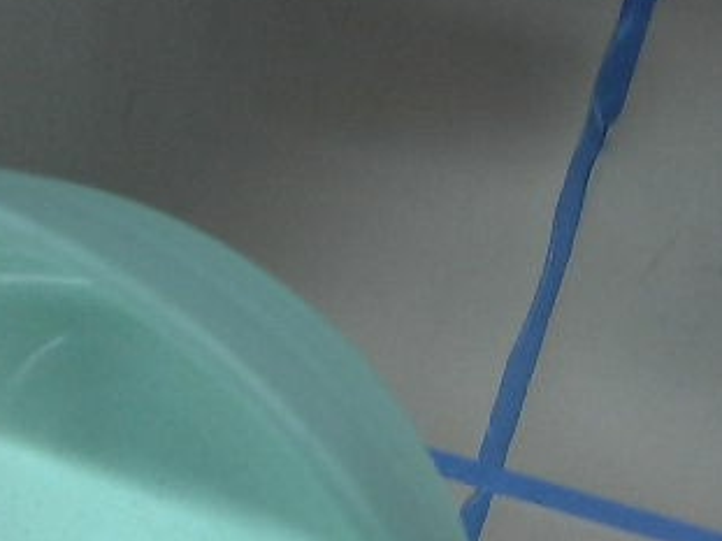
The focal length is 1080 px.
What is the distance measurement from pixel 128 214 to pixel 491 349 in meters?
0.239

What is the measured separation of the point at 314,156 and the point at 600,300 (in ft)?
0.358

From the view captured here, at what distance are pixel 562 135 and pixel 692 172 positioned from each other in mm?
44

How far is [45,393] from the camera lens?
168 mm

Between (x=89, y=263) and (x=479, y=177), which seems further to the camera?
(x=479, y=177)

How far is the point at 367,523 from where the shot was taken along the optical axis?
130 millimetres

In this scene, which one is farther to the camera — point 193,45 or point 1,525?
point 193,45

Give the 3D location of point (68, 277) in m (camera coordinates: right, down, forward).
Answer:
(-0.043, 0.001, 0.160)

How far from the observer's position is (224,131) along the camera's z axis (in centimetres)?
36.7

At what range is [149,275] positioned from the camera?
0.451 ft

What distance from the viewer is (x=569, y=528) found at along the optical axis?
39.0 cm

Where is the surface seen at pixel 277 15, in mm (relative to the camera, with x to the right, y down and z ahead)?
(-27, -84, 355)

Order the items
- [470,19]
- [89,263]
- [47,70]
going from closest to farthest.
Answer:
[89,263], [470,19], [47,70]

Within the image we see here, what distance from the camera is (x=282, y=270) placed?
37.8cm

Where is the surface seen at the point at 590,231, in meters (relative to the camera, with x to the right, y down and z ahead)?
(0.077, -0.013, 0.361)

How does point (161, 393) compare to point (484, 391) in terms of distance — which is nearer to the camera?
point (161, 393)

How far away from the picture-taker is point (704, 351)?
1.203 feet

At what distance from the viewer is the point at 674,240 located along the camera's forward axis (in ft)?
1.176

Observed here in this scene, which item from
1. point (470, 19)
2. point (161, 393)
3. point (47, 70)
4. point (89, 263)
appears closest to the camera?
point (89, 263)

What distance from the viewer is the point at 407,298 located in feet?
1.230

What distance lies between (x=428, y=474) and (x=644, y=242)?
22.2cm

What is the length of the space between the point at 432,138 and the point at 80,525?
0.217 m

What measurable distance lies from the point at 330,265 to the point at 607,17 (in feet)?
0.406
